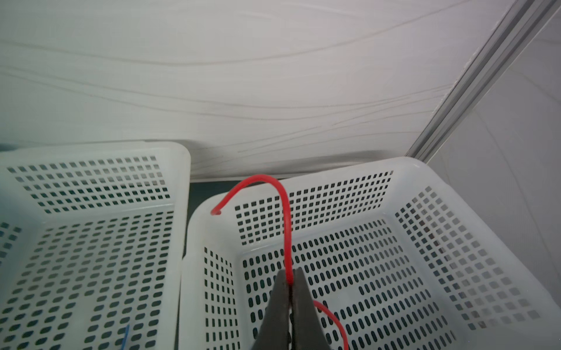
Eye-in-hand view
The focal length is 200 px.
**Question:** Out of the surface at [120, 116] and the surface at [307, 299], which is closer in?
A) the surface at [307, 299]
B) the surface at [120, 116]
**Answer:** A)

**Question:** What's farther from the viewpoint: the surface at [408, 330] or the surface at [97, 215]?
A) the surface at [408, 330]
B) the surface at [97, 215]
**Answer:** B)

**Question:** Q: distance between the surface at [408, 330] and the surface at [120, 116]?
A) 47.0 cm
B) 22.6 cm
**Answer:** A)

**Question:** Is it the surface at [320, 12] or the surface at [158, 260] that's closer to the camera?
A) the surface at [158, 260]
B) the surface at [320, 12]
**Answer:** B)

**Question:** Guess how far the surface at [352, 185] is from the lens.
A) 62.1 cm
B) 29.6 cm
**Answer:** B)

